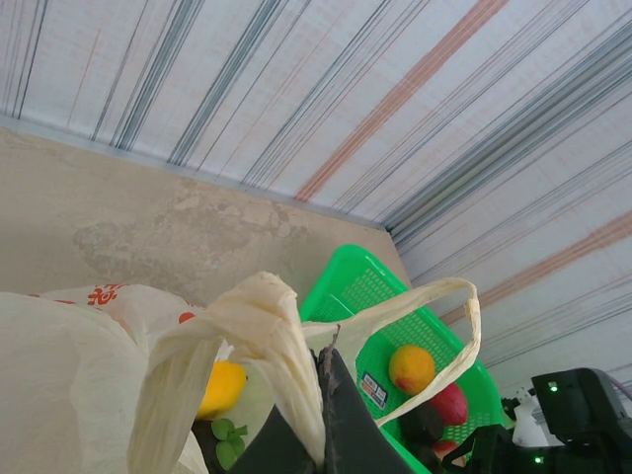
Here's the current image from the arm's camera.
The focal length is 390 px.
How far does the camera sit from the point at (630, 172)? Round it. 0.64 m
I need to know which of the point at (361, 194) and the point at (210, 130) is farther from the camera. The point at (361, 194)
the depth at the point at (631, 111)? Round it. 0.66 m
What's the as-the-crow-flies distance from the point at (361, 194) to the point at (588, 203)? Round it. 0.42 m
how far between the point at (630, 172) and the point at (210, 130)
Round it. 0.70 m
